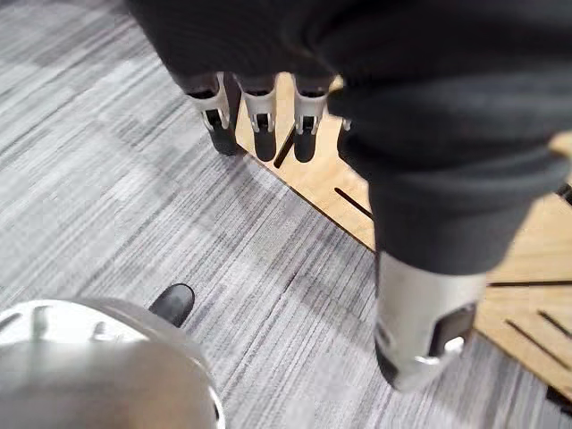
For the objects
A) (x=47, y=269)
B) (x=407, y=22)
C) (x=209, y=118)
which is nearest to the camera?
(x=407, y=22)

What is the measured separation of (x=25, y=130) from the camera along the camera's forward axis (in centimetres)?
61.3

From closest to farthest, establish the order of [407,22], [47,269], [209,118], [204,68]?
[407,22], [204,68], [209,118], [47,269]

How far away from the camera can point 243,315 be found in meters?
0.606

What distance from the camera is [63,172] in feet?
1.986

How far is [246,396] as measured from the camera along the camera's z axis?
57.0 centimetres

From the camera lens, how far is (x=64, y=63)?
0.680 meters

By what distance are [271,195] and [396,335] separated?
62.2cm

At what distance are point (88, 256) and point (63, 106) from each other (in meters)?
0.380

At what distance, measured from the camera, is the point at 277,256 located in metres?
0.657

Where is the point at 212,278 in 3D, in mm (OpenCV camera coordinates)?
(-183, 125, 608)

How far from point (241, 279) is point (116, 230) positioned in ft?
0.960

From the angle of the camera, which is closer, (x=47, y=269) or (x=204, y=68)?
(x=204, y=68)

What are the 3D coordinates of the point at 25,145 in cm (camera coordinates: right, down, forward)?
(-60.2, -17.4, 60.4)

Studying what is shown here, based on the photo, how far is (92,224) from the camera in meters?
0.587

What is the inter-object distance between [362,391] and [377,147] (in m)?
0.724

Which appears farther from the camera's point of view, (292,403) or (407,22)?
(292,403)

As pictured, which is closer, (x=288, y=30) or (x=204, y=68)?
(x=288, y=30)

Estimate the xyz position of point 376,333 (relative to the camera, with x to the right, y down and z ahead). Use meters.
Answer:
(0.028, 0.038, 0.092)

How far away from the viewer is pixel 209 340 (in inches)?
22.73

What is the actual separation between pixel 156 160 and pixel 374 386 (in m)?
0.755

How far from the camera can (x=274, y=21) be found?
6.2cm

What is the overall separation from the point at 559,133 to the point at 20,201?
0.816 m
